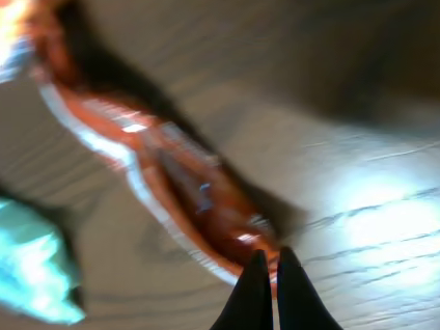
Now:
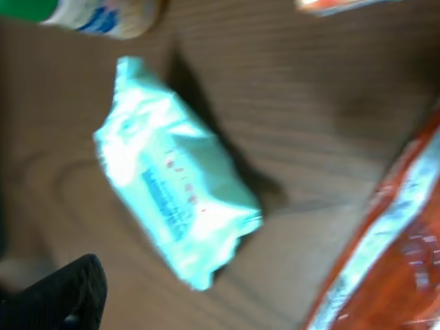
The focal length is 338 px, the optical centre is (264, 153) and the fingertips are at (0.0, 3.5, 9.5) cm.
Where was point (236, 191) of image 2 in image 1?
[37, 228]
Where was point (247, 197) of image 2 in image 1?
[48, 227]
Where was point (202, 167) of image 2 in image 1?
[5, 227]
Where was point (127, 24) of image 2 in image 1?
out of view
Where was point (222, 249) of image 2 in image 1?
[54, 276]
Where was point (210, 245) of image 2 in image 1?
[44, 279]
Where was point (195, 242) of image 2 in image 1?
[32, 283]
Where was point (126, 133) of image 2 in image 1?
out of view
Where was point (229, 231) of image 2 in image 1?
[45, 259]
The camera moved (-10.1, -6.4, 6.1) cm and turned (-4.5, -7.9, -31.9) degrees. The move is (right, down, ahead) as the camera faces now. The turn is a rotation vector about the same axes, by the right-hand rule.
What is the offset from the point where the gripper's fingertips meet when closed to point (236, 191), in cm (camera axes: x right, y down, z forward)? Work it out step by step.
Match in image 1: (37, 228)
Lens distortion: small
Corrected for the turn = (37, 228) rotated by (4.5, 7.9, 31.9) degrees = (100, 89)
Parallax in x = 100 - 236 = -136 px
Pixels from centre = 100 - 264 = -164 px
Depth = (focal length × move right - pixels from centre × move ahead) / parallax = (338 × (-10.1) - (-164) × 6.1) / (-136) = (-3413.8 - (-1000.4)) / (-136) = -2413.4 / (-136) = 17.7 cm
Right of the camera = (x - centre x) × depth / focal length = (236 - 264) × 17.7 / 338 = -1.5 cm
Down from the camera = (y - centre y) × depth / focal length = (191 - 153) × 17.7 / 338 = 2.0 cm
Offset = (right, down, depth) - fingertips = (-1.5, 2.0, 17.7) - (0.0, 3.5, 9.5) = (-1.5, -1.5, 8.2) cm
If I closed now, would that point be between the fingertips? no
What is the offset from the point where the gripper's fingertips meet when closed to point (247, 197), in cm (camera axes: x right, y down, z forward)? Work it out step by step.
Match in image 1: (48, 227)
Lens distortion: small
Corrected for the turn = (48, 227) rotated by (4.5, 7.9, 31.9) degrees = (108, 93)
Parallax in x = 108 - 247 = -139 px
Pixels from centre = 108 - 264 = -156 px
Depth = (focal length × move right - pixels from centre × move ahead) / parallax = (338 × (-10.1) - (-156) × 6.1) / (-139) = (-3413.8 - (-951.6)) / (-139) = -2462.2 / (-139) = 17.7 cm
Right of the camera = (x - centre x) × depth / focal length = (247 - 264) × 17.7 / 338 = -0.9 cm
Down from the camera = (y - centre y) × depth / focal length = (197 - 153) × 17.7 / 338 = 2.3 cm
Offset = (right, down, depth) - fingertips = (-0.9, 2.3, 17.7) - (0.0, 3.5, 9.5) = (-0.9, -1.2, 8.2) cm
If I closed now, would that point be between the fingertips? no
